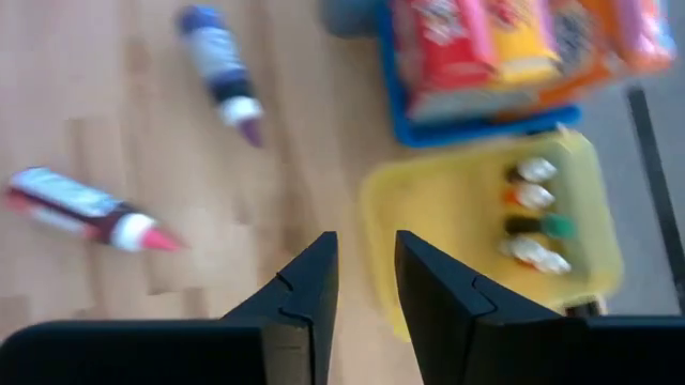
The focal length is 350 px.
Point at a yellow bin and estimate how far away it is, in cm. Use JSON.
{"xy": [428, 203], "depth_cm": 31.5}
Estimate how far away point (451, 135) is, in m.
0.27
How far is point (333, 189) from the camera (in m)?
0.30
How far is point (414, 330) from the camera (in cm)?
8.7
